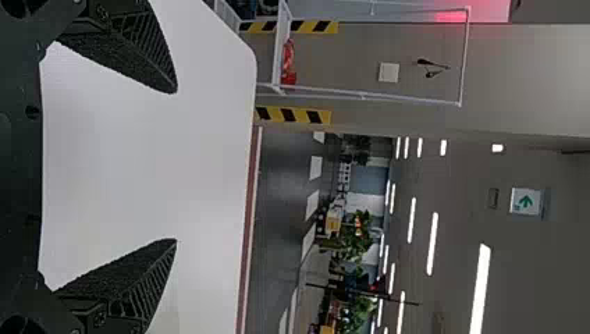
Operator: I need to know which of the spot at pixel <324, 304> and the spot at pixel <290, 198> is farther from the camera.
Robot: spot at pixel <324, 304>
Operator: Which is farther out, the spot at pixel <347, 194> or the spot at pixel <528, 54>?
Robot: spot at pixel <347, 194>
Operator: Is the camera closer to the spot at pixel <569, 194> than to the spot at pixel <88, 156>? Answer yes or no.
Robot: No
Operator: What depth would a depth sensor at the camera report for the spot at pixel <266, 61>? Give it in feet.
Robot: 7.2
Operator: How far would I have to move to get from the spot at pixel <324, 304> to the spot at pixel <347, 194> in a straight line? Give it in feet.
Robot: 13.1
